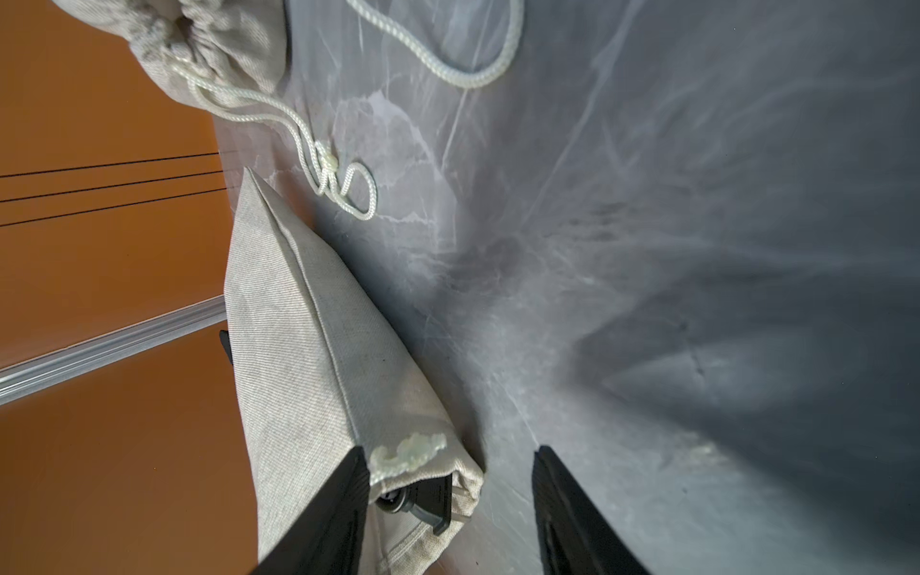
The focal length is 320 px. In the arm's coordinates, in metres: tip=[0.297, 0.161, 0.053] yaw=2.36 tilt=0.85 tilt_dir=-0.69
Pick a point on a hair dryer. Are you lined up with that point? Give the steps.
Hair dryer: pixel (423, 503)
Spot straight below the gripper: (538, 387)
Offset right in the picture ≈ -0.034 m
Offset up in the picture ≈ -0.085 m
Picture right, in the arm's axes = (cos(yaw), sin(yaw)) = (cos(2.36), sin(2.36)) = (-0.710, 0.704)
Picture up, in the arm's axes = (-sin(yaw), cos(yaw)) = (-0.704, -0.710)
Move = offset right * picture right + offset up * picture up = -0.034 * (-0.710, 0.704) + (-0.085) * (-0.704, -0.710) = (0.084, 0.036) m
Goal = tip + move = (0.297, 0.161) + (0.084, 0.036) = (0.381, 0.197) m
Distance to move = sqrt(0.084^2 + 0.036^2) = 0.091 m
Lined up (within 0.02 m)? 0.091 >= 0.02, so no
